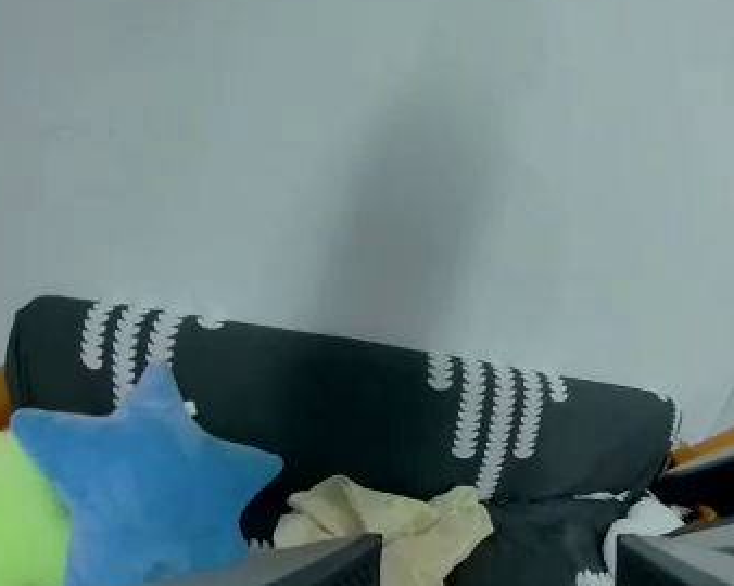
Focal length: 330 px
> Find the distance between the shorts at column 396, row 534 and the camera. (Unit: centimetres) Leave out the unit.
41.6
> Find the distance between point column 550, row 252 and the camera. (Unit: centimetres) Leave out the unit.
55.1
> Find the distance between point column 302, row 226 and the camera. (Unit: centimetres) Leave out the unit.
54.3
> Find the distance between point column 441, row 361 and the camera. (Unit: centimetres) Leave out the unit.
56.2
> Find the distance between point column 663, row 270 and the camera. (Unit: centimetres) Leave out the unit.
55.0
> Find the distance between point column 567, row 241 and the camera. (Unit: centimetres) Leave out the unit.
54.7
